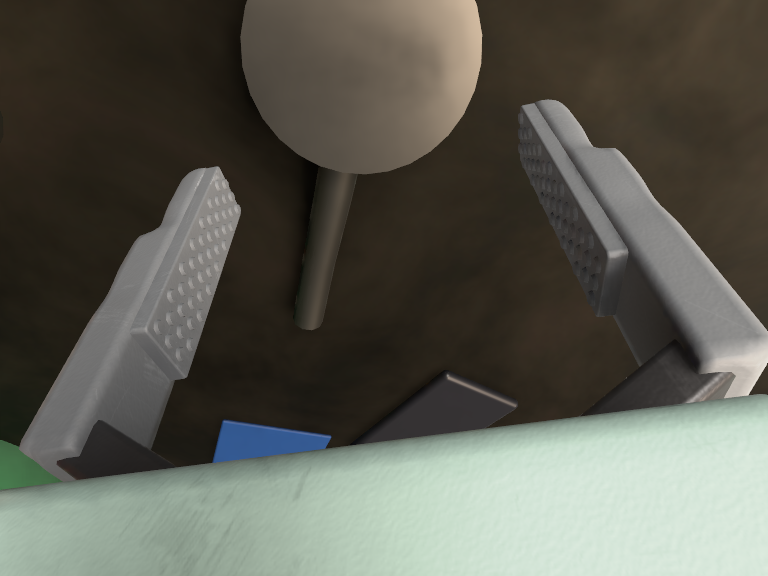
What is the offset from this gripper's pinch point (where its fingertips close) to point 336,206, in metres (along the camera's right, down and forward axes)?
(-0.016, 0.001, 0.064)

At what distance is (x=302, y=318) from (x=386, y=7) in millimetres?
151

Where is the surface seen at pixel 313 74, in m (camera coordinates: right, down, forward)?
(-0.023, -0.068, 0.151)

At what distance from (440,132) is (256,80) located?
64 mm

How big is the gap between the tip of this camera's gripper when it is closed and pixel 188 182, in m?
0.05

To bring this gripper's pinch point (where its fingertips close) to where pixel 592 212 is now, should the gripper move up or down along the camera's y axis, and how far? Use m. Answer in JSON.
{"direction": "down", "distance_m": 0.021}

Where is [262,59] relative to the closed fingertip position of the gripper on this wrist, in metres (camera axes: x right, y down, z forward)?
(-0.034, -0.036, 0.017)

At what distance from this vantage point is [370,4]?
14.0 centimetres

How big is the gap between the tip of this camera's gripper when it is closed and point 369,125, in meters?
0.04

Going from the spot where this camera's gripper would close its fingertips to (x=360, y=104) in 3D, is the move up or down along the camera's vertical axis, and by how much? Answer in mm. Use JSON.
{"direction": "up", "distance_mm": 27}

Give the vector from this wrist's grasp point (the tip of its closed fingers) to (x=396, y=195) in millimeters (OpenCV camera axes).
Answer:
(9, -7, 83)

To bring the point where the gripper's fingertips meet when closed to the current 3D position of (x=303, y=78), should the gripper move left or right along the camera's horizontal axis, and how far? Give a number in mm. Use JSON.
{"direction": "left", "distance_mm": 22}

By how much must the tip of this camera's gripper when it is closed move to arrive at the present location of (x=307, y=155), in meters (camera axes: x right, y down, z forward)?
(-0.023, -0.012, 0.038)

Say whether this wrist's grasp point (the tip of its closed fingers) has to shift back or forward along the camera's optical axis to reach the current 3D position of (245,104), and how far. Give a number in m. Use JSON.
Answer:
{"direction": "forward", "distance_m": 0.052}

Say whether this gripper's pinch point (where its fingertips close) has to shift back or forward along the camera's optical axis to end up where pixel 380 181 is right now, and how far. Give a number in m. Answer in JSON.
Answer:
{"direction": "forward", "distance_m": 0.078}

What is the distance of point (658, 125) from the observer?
0.19 m

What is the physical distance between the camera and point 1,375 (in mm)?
294

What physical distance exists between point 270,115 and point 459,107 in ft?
0.21

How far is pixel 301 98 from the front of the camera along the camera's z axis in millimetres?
156

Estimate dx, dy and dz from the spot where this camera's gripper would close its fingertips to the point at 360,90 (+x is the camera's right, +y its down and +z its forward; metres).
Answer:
(-0.004, -0.030, 0.025)
